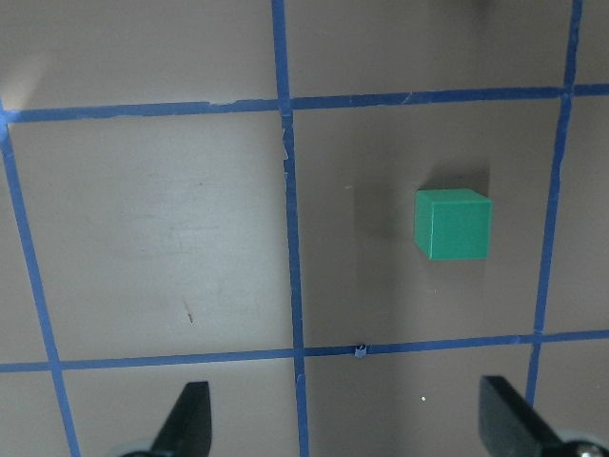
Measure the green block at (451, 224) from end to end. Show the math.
Real span ≈ 6.4 cm
Edges: (415, 224), (490, 224)
Span in pixels = 490 − 415 = 75 px
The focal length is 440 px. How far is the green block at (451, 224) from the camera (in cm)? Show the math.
Distance from the camera = focal length × real span ÷ span in pixels = 440 × 6.4 ÷ 75 = 37.5 cm
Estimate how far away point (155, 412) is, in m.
0.458
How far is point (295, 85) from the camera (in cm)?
37.0
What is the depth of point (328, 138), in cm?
38.4
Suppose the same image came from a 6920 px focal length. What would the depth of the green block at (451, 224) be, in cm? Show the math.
Distance from the camera = focal length × real span ÷ span in pixels = 6920 × 6.4 ÷ 75 = 590.5 cm
